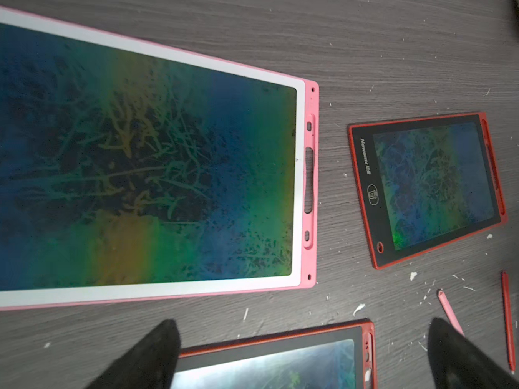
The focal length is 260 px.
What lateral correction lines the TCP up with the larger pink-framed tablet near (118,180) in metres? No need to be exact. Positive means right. -0.13
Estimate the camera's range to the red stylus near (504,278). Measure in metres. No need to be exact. 0.33
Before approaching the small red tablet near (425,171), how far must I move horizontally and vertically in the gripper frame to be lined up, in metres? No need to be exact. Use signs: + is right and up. (0.15, -0.03)
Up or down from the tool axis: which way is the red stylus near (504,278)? down
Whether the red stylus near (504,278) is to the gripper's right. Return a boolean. True
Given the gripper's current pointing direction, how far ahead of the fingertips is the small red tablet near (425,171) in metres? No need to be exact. 0.22
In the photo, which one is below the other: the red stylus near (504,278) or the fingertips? The fingertips
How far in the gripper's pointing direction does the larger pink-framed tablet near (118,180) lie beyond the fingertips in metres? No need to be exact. 0.11
